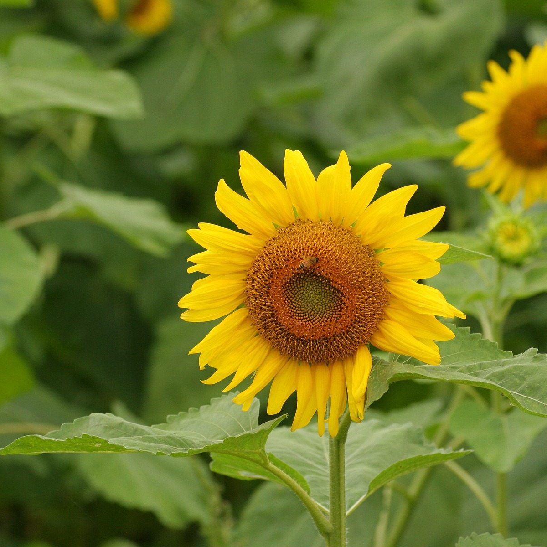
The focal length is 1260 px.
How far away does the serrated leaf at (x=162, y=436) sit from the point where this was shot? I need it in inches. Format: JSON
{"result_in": 26.2}

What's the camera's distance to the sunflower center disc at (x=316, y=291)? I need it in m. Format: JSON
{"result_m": 0.728}

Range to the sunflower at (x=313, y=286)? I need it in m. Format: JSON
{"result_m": 0.727}

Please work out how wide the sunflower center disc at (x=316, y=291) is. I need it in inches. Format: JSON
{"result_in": 3.1}

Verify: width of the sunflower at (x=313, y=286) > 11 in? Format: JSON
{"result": false}

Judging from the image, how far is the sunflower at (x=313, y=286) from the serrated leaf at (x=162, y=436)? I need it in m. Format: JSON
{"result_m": 0.131}

